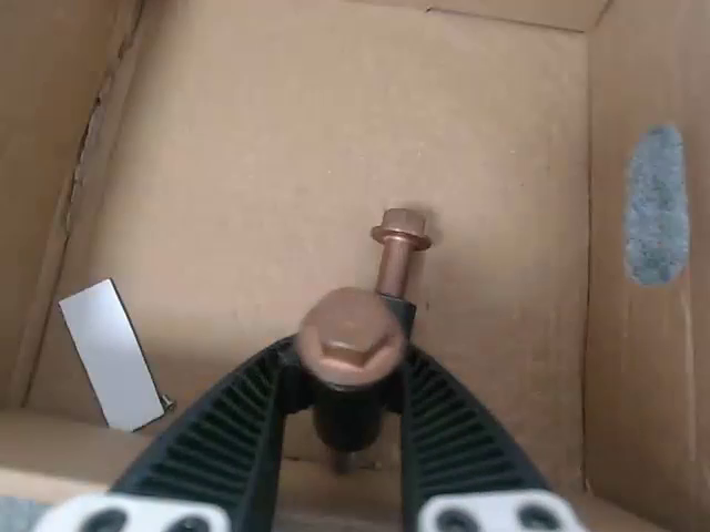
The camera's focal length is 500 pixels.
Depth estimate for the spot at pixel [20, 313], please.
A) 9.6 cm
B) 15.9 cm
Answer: B)
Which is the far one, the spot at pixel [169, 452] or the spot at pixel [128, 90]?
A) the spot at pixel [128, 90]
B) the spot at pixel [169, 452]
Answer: A)
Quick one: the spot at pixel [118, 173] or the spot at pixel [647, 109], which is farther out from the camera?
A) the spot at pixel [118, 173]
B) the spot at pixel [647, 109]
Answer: A)
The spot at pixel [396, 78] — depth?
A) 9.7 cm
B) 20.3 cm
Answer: B)
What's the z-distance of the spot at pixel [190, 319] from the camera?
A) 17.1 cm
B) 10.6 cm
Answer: A)
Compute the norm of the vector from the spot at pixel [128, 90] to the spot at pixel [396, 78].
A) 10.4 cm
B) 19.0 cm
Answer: A)
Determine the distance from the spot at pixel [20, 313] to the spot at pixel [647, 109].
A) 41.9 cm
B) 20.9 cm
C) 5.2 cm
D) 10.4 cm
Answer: B)
